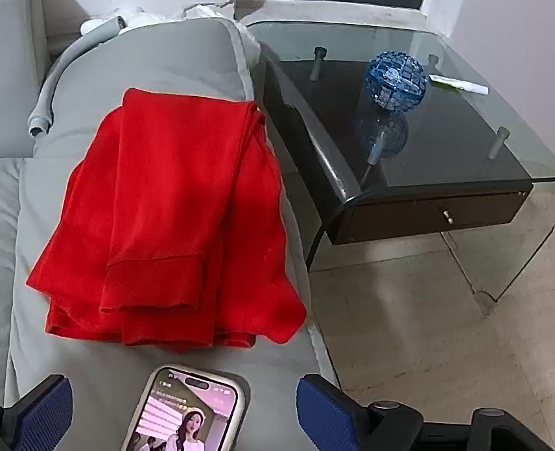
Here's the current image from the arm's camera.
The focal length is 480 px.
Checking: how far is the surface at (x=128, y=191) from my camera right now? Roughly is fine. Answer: It's about 0.44 m away.
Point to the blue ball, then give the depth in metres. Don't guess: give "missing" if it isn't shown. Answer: (x=395, y=80), 0.66 m
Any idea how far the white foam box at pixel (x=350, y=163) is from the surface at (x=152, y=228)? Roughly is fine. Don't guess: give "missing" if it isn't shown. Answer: missing
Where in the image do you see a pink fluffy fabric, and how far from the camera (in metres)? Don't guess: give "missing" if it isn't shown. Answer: missing
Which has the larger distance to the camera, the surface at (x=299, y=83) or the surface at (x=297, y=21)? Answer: The surface at (x=297, y=21) is further.
